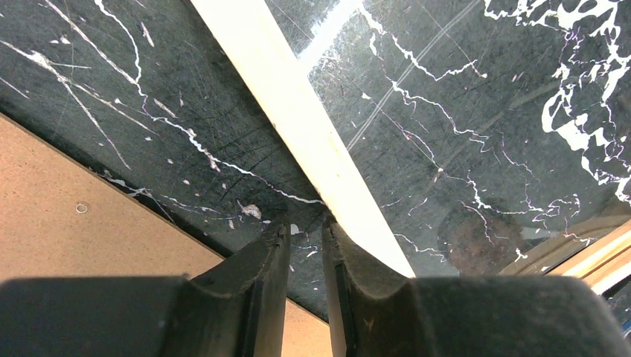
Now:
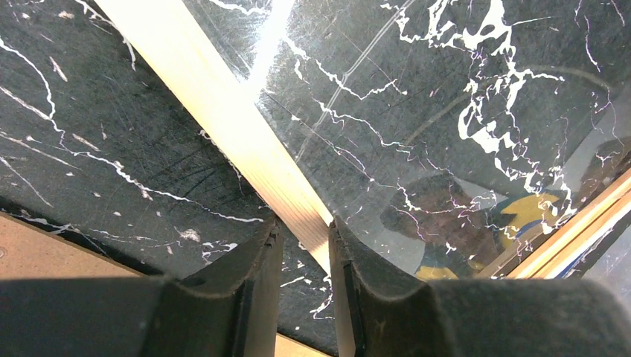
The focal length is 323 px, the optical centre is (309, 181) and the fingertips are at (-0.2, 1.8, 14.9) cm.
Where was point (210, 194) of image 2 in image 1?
[275, 170]
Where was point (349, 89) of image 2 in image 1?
[424, 68]
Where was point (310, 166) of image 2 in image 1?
[377, 149]
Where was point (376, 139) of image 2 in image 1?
[449, 125]
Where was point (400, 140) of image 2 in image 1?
[475, 129]
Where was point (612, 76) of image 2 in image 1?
out of view
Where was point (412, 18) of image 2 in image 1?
out of view
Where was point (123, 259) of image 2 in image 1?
[188, 228]
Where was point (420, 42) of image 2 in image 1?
[507, 18]
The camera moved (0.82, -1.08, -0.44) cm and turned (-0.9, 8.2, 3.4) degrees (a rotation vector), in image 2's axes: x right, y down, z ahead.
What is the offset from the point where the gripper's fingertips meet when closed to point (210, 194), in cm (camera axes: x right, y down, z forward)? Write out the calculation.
Same point in image 1: (275, 170)
Lens distortion: small
Without the rotation = (275, 170) rotated by (0.9, -8.2, -3.4) degrees = (226, 168)
Shift in y = 168 - 194 = -26 px
Pixels from centre = 168 - 181 = -13 px
Depth = (focal length * move down - pixels from centre * move ahead) / shift = (323 * (-1.08) - (-13) * (-0.44)) / (-26) = (-348.84 - 5.72) / (-26) = -354.56 / (-26) = 13.6 cm
Right of the camera = (x - centre x) * depth / focal length = (210 - 309) * 13.6 / 323 = -4.2 cm
Down from the camera = (y - centre y) * depth / focal length = (194 - 181) * 13.6 / 323 = 0.5 cm
Offset = (right, down, depth) - fingertips = (-4.2, 0.5, 13.6) - (-0.2, 1.8, 14.9) = (-4.0, -1.3, -1.3) cm
If I closed now, would that point be between the fingertips? maybe
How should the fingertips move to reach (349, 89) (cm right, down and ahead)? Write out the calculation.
Same point in image 1: (424, 68)
Lens distortion: small
Without the rotation = (424, 68) rotated by (0.9, -8.2, -3.4) degrees = (368, 62)
Shift in y = 62 - 89 = -27 px
Pixels from centre = 62 - 181 = -119 px
Depth = (focal length * move down - pixels from centre * move ahead) / shift = (323 * (-1.08) - (-119) * (-0.44)) / (-27) = (-348.84 - 52.36) / (-27) = -401.2 / (-27) = 14.9 cm
Right of the camera = (x - centre x) * depth / focal length = (349 - 309) * 14.9 / 323 = 1.8 cm
Down from the camera = (y - centre y) * depth / focal length = (89 - 181) * 14.9 / 323 = -4.2 cm
Offset = (right, down, depth) - fingertips = (1.8, -4.2, 14.9) - (-0.2, 1.8, 14.9) = (2.0, -6.0, 0.0) cm
If I closed now, would that point be between the fingertips? no
